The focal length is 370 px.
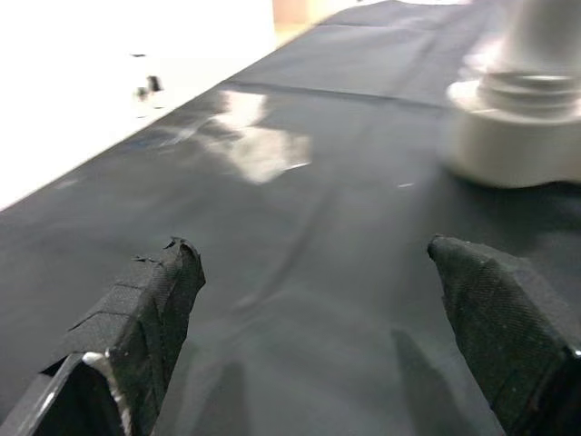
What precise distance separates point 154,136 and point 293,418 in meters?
0.216

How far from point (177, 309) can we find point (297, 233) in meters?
0.090

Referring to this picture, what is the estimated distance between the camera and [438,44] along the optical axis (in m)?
0.384

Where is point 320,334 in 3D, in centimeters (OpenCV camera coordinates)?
(0.9, 4.1, 13.1)

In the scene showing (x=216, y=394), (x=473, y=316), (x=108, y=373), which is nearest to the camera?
(x=108, y=373)

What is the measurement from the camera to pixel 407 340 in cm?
12.4

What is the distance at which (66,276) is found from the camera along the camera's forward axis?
15.9 cm

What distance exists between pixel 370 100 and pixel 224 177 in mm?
139

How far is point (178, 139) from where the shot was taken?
0.255 m

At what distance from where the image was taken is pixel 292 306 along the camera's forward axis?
0.140 meters

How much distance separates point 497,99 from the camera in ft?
0.561

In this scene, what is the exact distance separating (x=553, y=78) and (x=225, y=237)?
0.512ft

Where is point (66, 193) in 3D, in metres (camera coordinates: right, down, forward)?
(-0.130, -0.014, 0.212)

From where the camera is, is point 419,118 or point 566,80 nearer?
point 566,80

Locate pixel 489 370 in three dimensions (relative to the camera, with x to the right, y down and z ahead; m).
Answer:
(0.042, 0.032, 0.078)

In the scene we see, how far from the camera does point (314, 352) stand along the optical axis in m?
0.125

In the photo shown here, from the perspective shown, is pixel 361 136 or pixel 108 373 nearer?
pixel 108 373

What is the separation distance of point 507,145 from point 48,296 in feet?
0.702

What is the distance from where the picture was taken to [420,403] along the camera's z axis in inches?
4.21

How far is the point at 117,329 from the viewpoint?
0.207 ft

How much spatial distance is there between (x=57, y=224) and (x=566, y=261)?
23.3 cm

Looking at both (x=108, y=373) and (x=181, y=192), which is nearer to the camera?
(x=108, y=373)

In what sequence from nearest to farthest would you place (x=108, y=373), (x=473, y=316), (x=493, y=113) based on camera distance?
(x=108, y=373), (x=473, y=316), (x=493, y=113)
